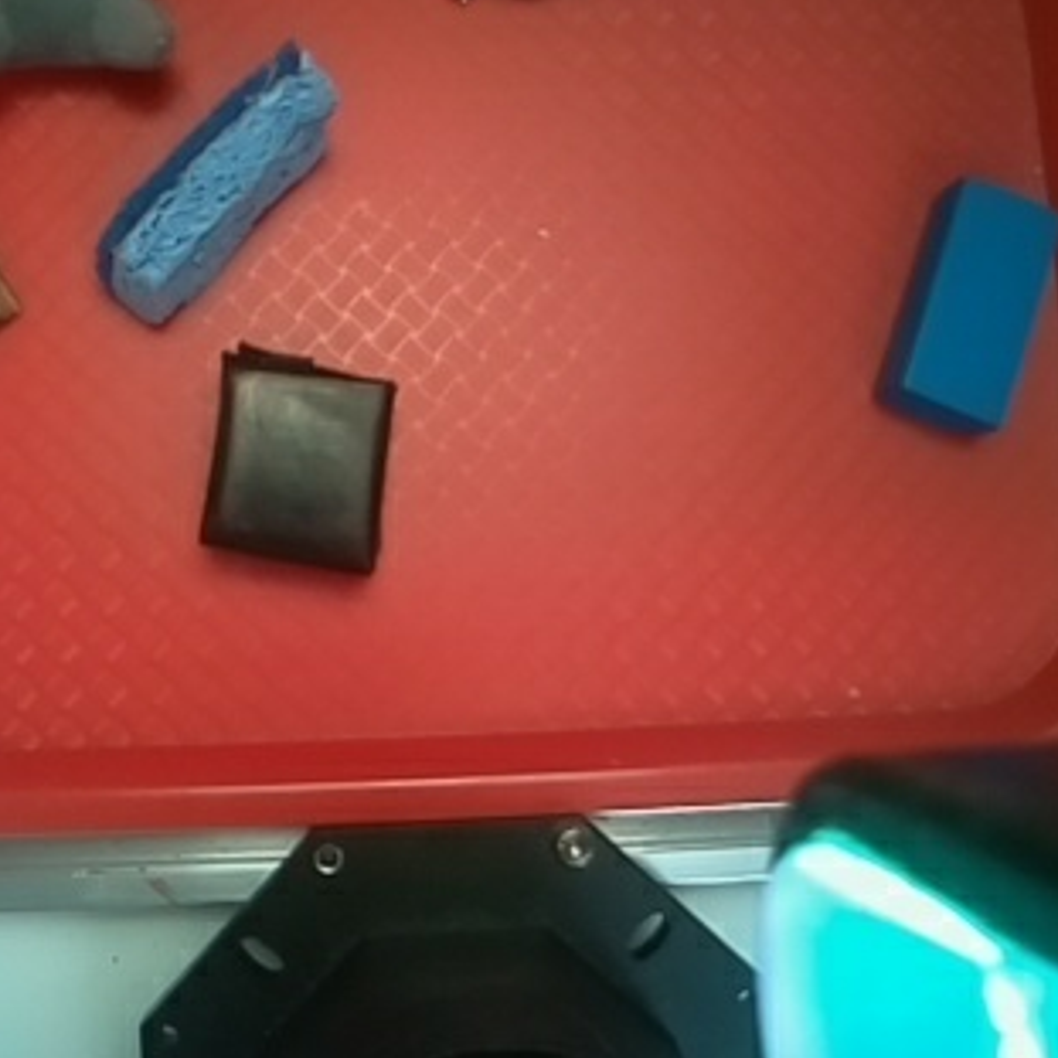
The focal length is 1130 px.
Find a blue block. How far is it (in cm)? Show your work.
Location: (981, 277)
Edge pixels: (936, 422), (1008, 191)
Apparent span = √((1008 - 936)² + (422 - 191)²) = 242 px
True span ≈ 6.3 cm
Depth = focal length × true span / apparent span = 1130 × 6.3 / 242 = 29.4 cm
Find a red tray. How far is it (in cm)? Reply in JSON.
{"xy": [610, 216], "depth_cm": 29.2}
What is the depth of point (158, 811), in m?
0.267
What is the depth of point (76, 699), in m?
0.282
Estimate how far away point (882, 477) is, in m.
0.290
